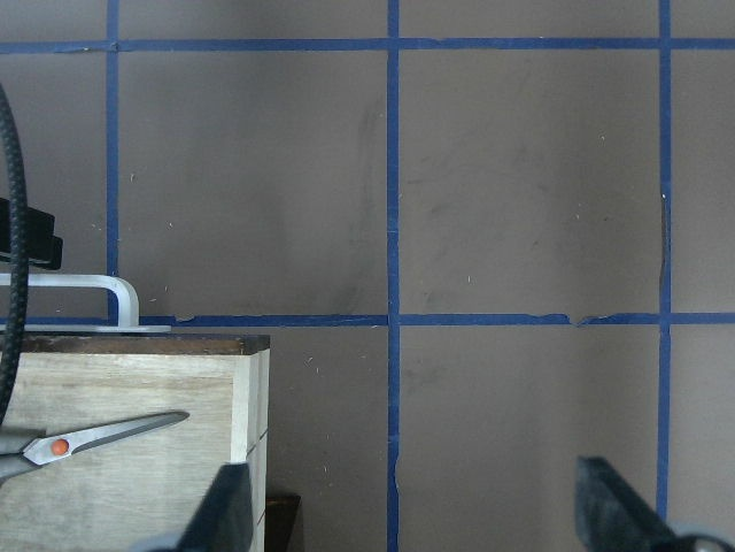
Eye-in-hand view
What direction, left or right, puts the gripper in line with the scissors at (26,451)? Answer: Left
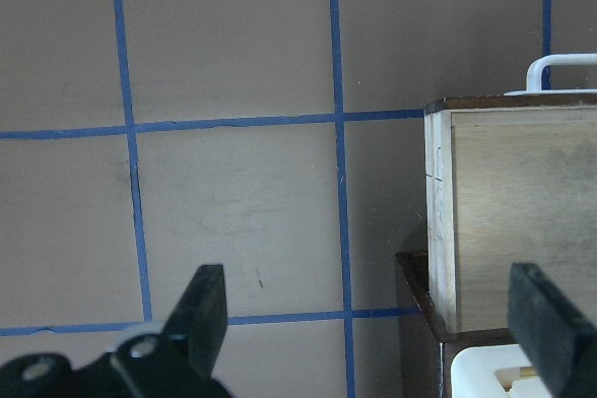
What direction, left or right, puts the gripper in line with the handle? Answer: Right
